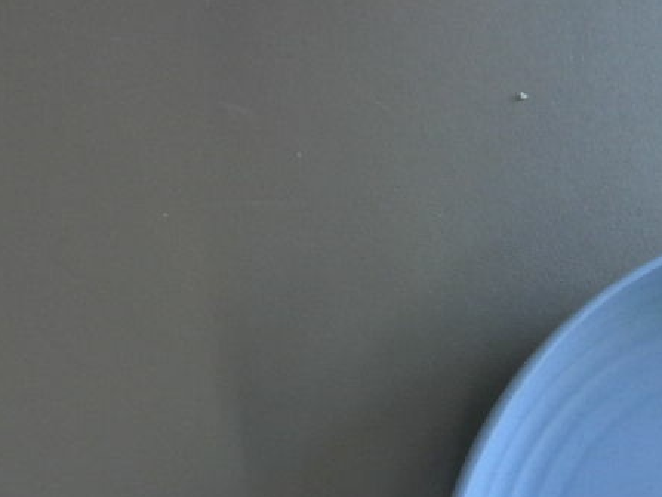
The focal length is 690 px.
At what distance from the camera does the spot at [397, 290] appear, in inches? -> 8.2 inches.
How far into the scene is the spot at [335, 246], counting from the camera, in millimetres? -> The depth is 206 millimetres.
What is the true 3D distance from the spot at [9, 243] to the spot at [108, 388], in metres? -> Somewhere around 0.048 metres.
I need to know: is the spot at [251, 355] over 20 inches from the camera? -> No.
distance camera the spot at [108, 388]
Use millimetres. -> Approximately 188 millimetres.
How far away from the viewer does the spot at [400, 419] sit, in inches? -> Depth: 8.1 inches.
